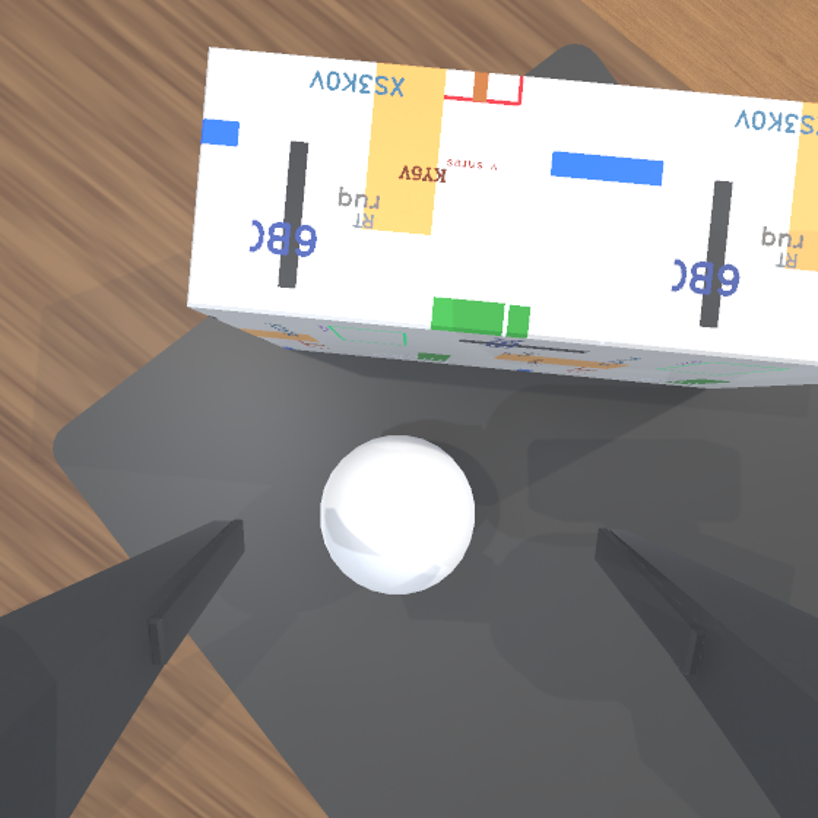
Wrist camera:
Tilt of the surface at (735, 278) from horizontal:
0°
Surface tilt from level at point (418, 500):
25°
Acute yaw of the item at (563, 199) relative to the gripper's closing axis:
4°
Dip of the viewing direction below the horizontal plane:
89°
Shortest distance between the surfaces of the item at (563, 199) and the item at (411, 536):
3cm
